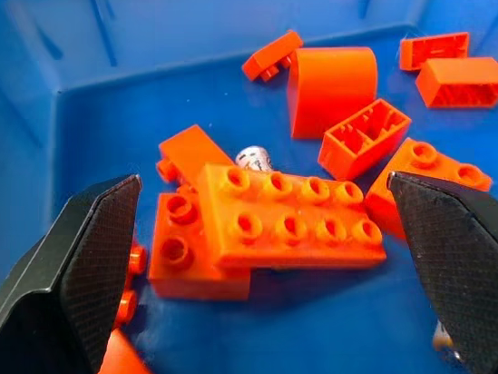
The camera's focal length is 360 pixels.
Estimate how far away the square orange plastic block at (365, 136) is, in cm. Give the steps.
Actual size ≈ 4.0 cm
Edge pixels: (323, 166), (400, 112)
Apparent size = √((400 - 323)² + (166 - 112)²) = 94 px
Distance = focal length · actual size / apparent size = 360 · 4.0 / 94 = 15.3 cm
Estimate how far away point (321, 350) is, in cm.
12.0
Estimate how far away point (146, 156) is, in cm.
18.1
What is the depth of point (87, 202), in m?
0.08
